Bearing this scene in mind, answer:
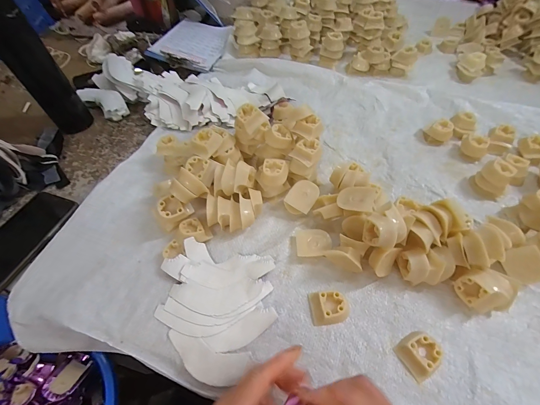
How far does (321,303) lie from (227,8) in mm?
932

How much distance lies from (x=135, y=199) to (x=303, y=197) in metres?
0.263

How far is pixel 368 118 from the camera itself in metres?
0.522

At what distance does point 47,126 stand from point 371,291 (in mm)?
626

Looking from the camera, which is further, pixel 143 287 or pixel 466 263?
pixel 143 287

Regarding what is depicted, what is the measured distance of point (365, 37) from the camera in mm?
609

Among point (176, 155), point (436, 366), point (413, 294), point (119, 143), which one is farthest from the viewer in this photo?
point (119, 143)

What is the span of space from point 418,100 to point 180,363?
61.7cm

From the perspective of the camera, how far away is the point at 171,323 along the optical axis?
1.021 ft

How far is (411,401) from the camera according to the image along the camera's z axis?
0.270m

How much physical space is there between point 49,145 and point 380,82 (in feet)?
2.179

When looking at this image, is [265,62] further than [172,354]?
Yes

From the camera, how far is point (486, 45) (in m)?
0.650

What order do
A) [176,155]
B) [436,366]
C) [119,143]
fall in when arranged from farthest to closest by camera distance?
[119,143] → [176,155] → [436,366]

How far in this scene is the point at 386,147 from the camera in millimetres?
467

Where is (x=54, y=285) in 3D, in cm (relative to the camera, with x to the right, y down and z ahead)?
(-27.4, 10.6, 33.7)

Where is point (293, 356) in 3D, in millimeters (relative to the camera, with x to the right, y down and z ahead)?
(20, 128, 221)

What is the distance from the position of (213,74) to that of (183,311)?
0.512m

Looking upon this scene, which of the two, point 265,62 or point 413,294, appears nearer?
point 413,294

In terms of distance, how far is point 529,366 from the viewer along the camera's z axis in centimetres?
28.5

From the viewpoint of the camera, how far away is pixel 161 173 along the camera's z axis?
1.476 ft

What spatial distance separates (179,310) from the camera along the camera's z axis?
1.042 ft

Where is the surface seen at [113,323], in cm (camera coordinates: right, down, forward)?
(-18.7, 14.5, 31.5)
